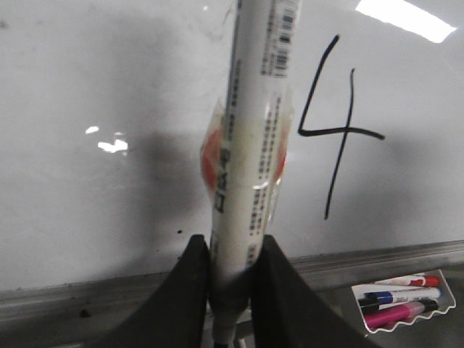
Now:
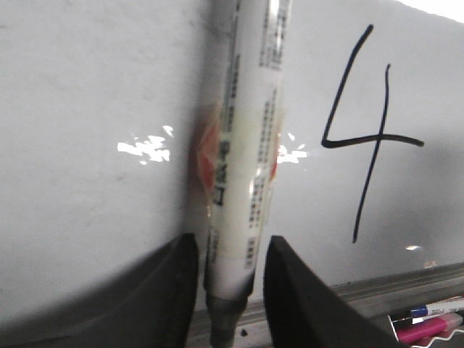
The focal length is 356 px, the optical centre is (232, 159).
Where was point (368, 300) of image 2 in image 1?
[338, 272]
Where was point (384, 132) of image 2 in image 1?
[350, 125]
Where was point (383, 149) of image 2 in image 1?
[350, 140]
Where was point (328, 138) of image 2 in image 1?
[303, 127]
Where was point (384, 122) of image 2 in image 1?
[350, 116]
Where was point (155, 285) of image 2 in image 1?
on the gripper
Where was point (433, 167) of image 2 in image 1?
[393, 158]
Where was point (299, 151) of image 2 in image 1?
hidden
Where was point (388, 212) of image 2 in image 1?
[354, 194]
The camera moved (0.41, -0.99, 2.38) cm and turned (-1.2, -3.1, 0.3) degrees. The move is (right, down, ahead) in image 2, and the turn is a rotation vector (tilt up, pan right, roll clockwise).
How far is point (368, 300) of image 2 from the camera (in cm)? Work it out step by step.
In image 1: (338, 272)
Lens distortion: small
Corrected for the turn = (338, 272) rotated by (1.2, 3.1, -0.3) degrees = (359, 265)
Disparity in y = 265 - 300 = -35 px
Pixels from centre = 265 - 159 = 106 px
Depth = (focal length * move down - pixels from centre * move ahead) / disparity = (356 * (-0.99) - 106 * 2.38) / (-35) = (-352.44 - 252.28) / (-35) = -604.72 / (-35) = 17.3 cm
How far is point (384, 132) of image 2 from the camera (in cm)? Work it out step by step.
In image 1: (350, 125)
Lens distortion: small
Corrected for the turn = (350, 125) rotated by (1.2, 3.1, -0.3) degrees = (372, 116)
Disparity in y = 116 - 132 = -16 px
Pixels from centre = 116 - 159 = -43 px
Depth = (focal length * move down - pixels from centre * move ahead) / disparity = (356 * (-0.99) - (-43) * 2.38) / (-16) = (-352.44 - (-102.34)) / (-16) = -250.1 / (-16) = 15.6 cm
